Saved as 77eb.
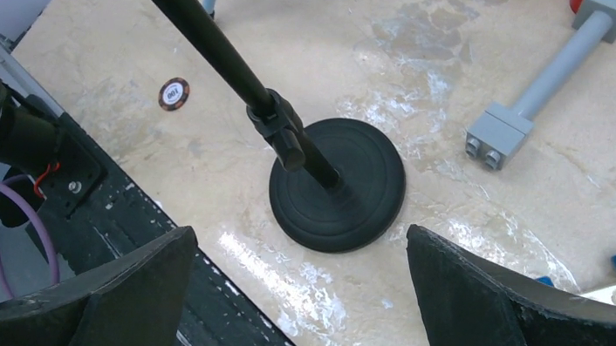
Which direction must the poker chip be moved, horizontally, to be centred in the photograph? Right
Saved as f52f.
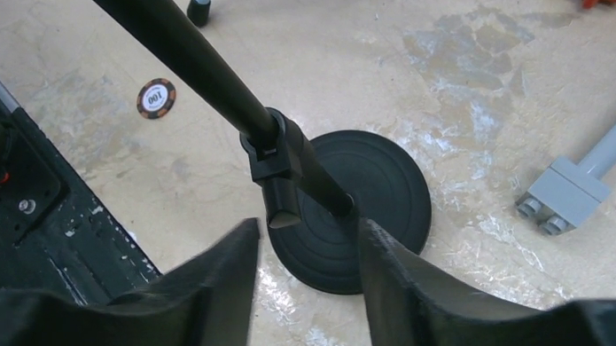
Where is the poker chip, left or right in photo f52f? Left
